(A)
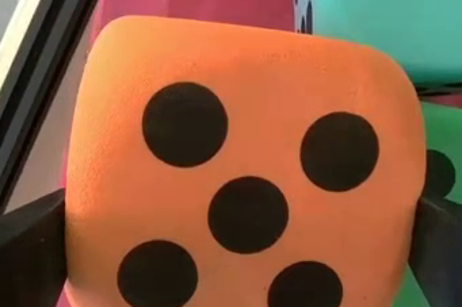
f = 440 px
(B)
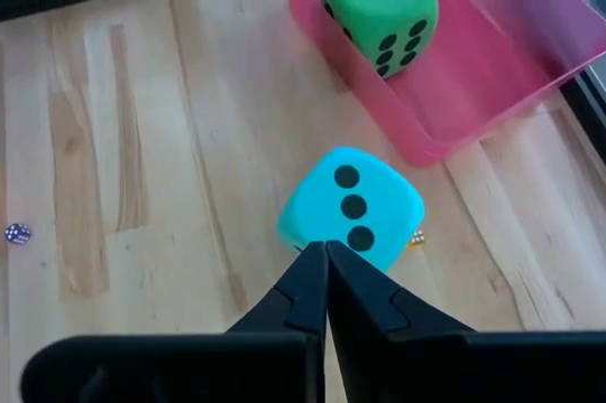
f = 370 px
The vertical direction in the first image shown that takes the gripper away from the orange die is down.
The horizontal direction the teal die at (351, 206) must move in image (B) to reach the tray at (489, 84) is right.
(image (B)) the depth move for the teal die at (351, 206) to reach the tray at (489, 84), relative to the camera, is farther
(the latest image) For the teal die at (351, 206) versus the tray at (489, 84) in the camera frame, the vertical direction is down.
